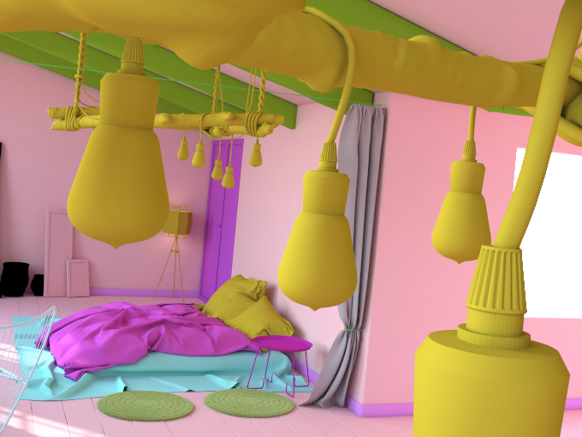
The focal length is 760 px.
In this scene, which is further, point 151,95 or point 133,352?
point 133,352

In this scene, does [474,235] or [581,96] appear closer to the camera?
[474,235]

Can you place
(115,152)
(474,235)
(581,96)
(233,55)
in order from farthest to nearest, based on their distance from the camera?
(581,96), (474,235), (115,152), (233,55)

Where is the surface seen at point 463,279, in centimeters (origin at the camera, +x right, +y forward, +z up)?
(162, 713, -58)

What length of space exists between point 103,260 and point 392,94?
21.8 feet

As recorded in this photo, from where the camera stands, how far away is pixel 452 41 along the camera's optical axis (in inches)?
194

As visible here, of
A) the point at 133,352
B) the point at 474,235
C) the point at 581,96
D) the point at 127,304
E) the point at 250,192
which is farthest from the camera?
the point at 250,192

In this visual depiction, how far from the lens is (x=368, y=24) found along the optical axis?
4.73 m

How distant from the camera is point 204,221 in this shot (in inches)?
488

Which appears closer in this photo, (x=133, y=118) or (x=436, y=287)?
(x=133, y=118)

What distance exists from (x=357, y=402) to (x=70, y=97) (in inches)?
274

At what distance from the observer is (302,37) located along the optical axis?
0.91 m

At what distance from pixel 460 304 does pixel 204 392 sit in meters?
2.54

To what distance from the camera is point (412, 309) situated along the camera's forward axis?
6961mm

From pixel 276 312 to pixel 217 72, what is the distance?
3.07 m

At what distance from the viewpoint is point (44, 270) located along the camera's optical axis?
37.2 ft

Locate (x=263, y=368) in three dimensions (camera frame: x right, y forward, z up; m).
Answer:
(-0.29, 8.02, -1.57)

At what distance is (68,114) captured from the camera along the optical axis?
6.04 meters

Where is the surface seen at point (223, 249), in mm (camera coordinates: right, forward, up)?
(-1000, 11385, -462)

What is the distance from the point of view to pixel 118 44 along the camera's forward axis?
8109 millimetres

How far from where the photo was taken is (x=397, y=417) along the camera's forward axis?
22.7 ft

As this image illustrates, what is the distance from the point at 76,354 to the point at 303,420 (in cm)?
234

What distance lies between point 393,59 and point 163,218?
0.42 meters
